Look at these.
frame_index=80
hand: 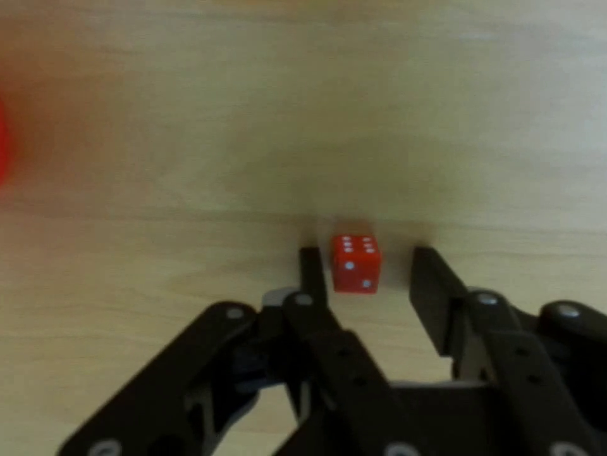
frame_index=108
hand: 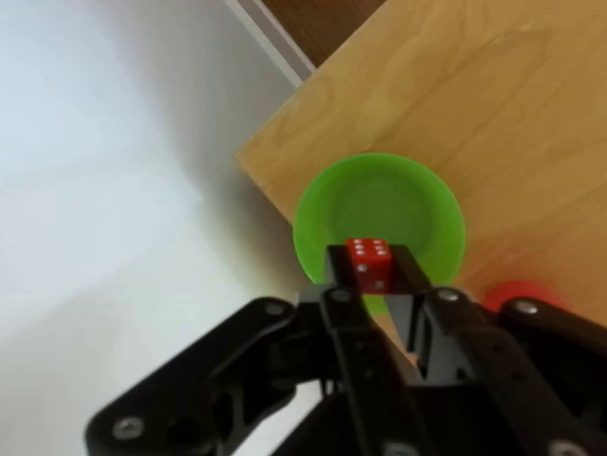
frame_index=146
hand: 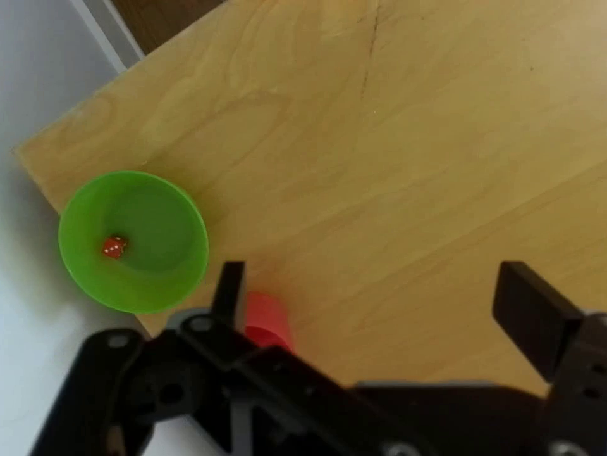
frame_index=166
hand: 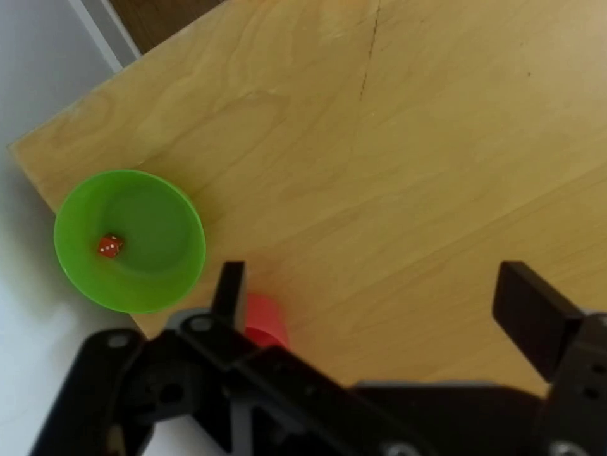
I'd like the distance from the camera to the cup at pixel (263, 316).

Maybe 367 mm.

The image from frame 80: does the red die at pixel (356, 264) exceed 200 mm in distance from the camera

no

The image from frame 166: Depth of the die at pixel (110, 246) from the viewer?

The camera is 395 mm from the die at pixel (110, 246).

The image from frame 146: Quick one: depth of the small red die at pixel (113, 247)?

I'd estimate 397 mm.

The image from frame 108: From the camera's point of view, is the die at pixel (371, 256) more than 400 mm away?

no

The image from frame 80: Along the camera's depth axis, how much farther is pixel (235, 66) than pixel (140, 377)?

Roughly 47 mm farther from the camera.

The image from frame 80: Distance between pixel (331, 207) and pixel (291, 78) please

I get 46 mm.

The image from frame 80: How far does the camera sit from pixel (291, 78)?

Roughly 143 mm from the viewpoint.

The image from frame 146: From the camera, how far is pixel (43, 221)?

Around 459 mm.

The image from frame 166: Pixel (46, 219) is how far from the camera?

Depth: 467 mm.

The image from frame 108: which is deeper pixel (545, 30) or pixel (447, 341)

Pixel (545, 30), I'd say.

